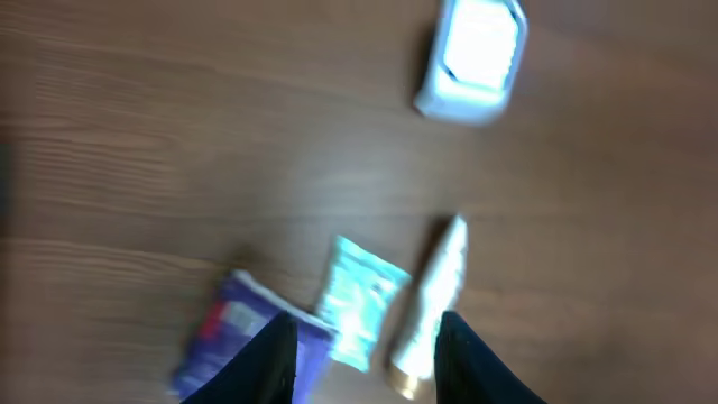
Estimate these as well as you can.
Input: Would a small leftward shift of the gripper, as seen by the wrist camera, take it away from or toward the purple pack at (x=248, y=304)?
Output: toward
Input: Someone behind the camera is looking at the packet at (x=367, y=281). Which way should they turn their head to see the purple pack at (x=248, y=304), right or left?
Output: left
